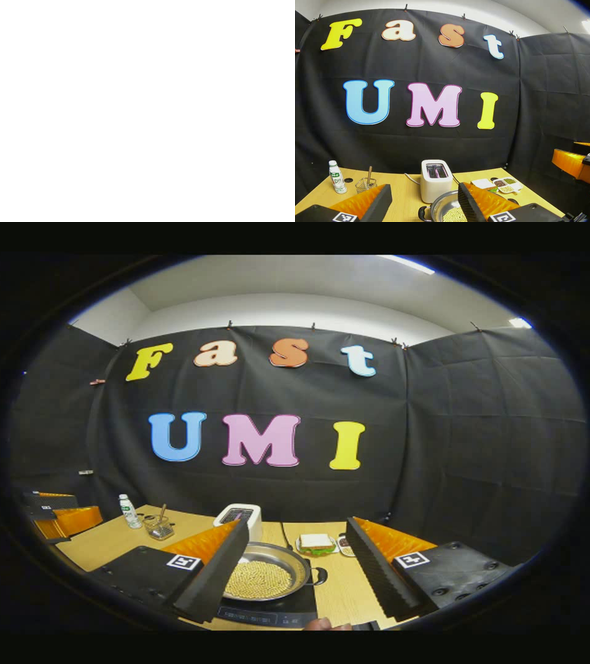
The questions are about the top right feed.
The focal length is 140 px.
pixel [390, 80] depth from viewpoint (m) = 0.842
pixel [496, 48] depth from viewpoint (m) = 1.131
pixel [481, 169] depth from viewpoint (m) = 1.041
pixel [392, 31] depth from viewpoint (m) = 0.843
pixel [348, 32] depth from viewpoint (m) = 0.728
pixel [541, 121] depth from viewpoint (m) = 1.017
